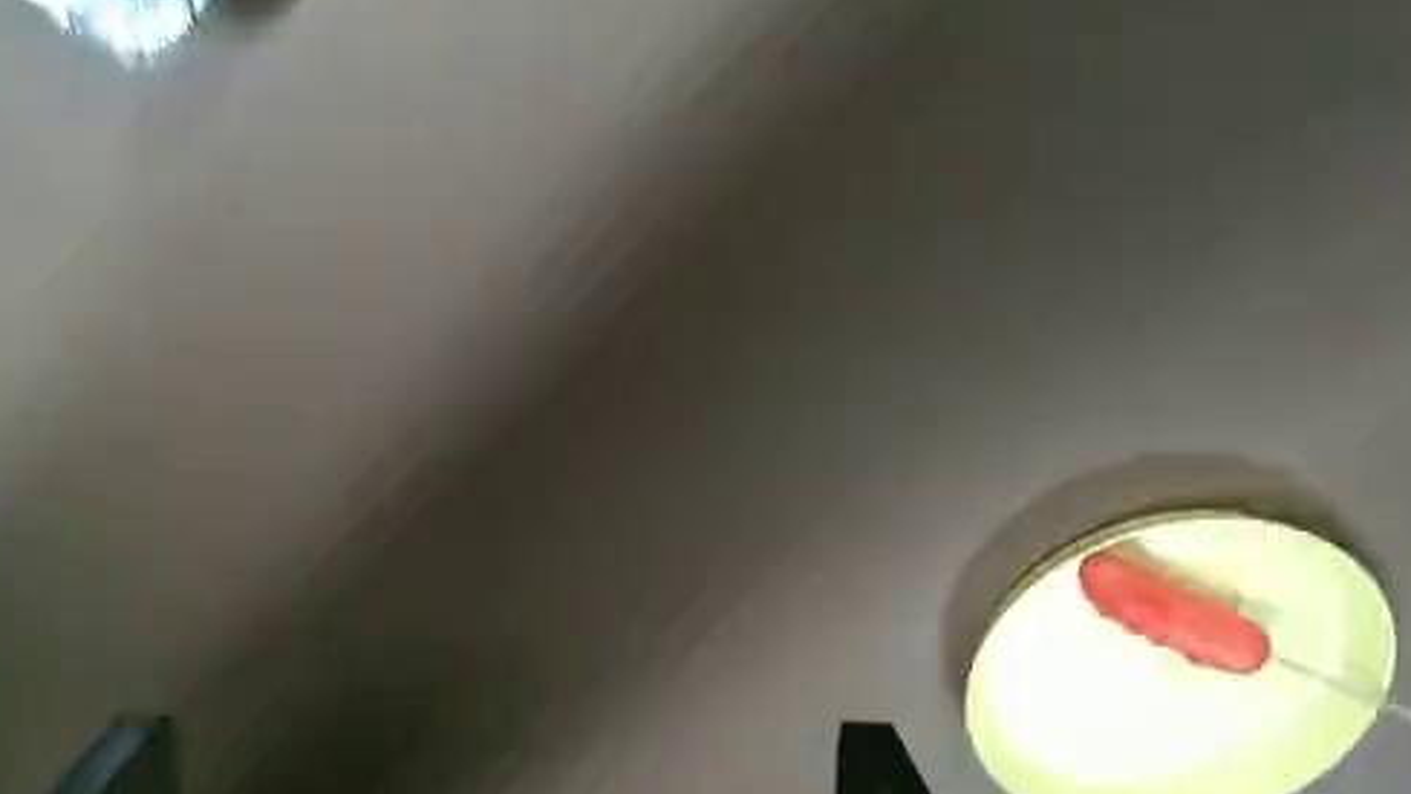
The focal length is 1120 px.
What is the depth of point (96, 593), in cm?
53.2
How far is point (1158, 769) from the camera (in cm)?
55.2
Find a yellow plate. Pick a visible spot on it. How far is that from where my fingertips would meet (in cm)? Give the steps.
Where the fingertips would meet: pixel (514, 737), depth ≈ 15.6 cm
Yellow plate: pixel (1118, 734), depth ≈ 54.4 cm
Forward = object depth − fingertip depth = 54.4 − 15.6 = 38.8 cm
Right of the fingertips ≈ 27.5 cm
Down from the fingertips ≈ 12.6 cm
Straight-line distance = √(forward² + right² + down²) = √(38.8² + 27.5² + 12.6²) = 49.2 cm
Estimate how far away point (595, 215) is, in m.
0.437
